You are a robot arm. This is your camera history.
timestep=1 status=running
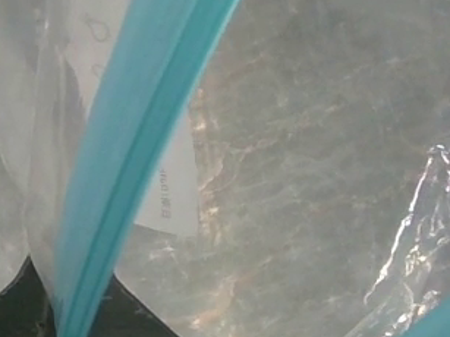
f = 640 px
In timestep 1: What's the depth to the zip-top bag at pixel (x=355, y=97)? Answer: about 0.315 m
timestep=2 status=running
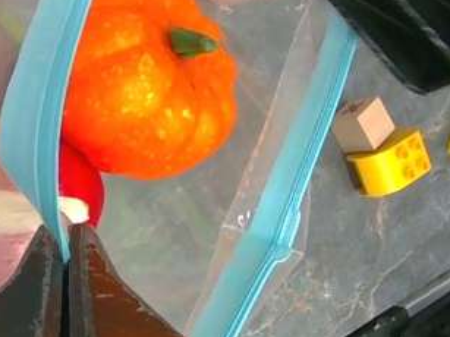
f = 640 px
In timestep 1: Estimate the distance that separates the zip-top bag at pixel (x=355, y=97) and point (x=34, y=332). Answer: about 0.252 m
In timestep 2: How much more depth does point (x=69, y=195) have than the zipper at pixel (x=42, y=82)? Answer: about 0.087 m
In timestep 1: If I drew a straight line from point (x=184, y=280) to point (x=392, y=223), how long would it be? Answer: about 0.109 m
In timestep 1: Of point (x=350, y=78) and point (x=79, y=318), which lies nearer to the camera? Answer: point (x=79, y=318)
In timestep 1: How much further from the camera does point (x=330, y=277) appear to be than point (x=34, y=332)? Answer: about 0.264 m
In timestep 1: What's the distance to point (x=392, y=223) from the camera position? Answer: about 0.348 m
